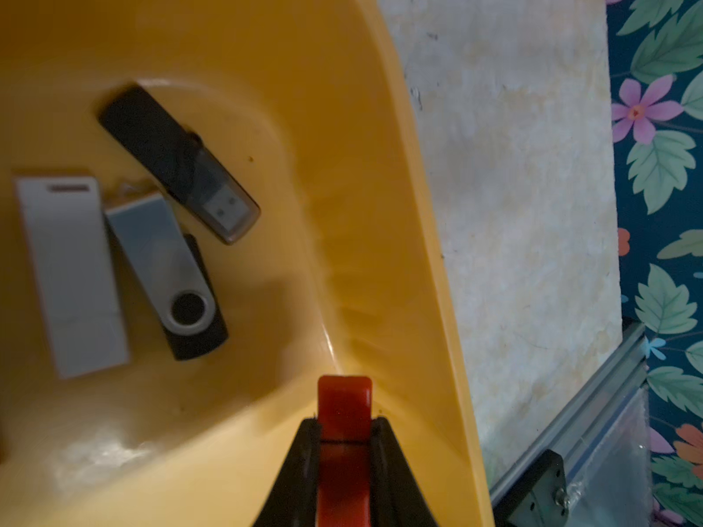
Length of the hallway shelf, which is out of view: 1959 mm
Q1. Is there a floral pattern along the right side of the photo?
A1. Yes, a pattern of flowers and leaves runs along the right side.

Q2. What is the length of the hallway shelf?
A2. 1959 mm

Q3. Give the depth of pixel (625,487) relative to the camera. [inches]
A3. I'd estimate 13.8 in.

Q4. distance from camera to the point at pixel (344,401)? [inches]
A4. About 3.4 in.

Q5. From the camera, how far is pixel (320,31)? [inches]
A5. Depth: 3.0 in.

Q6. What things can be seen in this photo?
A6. There are USB sticks in a yellow bin, a red object between dark gripper fingers, a pale worn surface and a floral pattern.

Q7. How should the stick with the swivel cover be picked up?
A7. Gently, gripping it across its sides.

